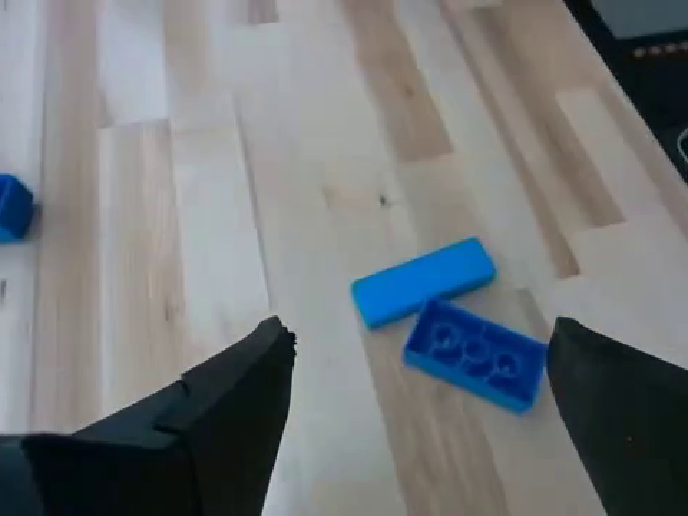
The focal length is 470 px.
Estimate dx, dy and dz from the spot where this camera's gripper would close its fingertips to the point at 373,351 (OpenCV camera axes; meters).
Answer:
(-0.002, 0.029, 0.133)

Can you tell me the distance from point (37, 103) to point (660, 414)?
1.247 ft

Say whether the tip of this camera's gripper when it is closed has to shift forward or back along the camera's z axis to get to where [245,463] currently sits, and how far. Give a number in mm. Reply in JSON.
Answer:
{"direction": "back", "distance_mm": 30}

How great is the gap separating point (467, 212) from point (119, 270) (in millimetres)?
203

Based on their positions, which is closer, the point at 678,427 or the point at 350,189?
the point at 678,427

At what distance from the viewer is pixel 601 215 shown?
27.7 centimetres

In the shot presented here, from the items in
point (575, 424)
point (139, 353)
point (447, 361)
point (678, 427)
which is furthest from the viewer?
point (139, 353)

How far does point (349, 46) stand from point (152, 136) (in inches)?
6.10

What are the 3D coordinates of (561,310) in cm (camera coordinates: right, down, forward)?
(12.1, 2.9, 25.0)

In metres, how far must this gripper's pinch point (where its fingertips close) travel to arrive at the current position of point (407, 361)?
0.124

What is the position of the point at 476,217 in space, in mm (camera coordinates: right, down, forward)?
(81, -25, 278)

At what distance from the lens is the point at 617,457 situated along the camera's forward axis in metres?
0.076

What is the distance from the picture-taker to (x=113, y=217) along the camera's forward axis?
281 millimetres

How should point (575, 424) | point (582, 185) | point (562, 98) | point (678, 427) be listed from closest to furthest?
point (678, 427) < point (575, 424) < point (582, 185) < point (562, 98)

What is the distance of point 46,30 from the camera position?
0.355 m

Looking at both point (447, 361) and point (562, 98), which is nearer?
point (447, 361)

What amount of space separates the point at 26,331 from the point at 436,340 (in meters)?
0.211

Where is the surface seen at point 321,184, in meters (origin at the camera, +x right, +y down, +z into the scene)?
(-0.013, -0.046, 0.290)

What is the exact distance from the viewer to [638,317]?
0.808 ft

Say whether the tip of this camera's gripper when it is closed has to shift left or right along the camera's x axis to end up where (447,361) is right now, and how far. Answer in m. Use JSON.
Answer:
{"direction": "right", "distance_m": 0.033}

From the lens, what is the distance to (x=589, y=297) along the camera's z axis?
253 mm

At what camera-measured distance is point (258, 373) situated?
8.3 cm

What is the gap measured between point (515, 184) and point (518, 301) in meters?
0.081

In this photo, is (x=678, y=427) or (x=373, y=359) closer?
(x=678, y=427)

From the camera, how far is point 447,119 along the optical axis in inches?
12.33

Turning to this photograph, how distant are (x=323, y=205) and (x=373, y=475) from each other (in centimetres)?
15.2

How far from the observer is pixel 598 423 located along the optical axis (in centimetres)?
8.2
